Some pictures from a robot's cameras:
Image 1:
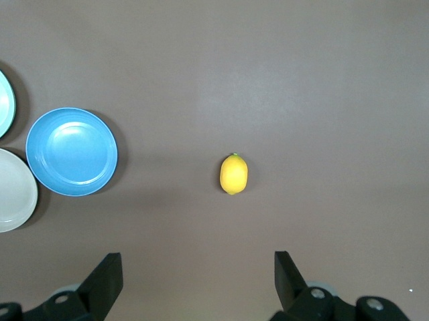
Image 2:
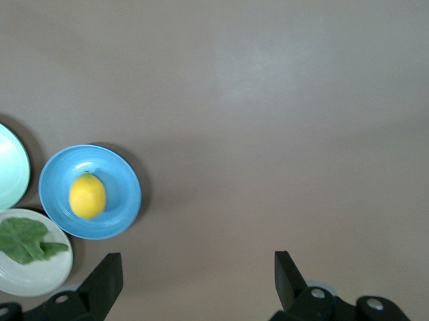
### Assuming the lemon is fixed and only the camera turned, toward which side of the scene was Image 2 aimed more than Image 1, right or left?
right

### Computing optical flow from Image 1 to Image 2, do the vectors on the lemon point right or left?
left

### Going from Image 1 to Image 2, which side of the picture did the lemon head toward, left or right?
left

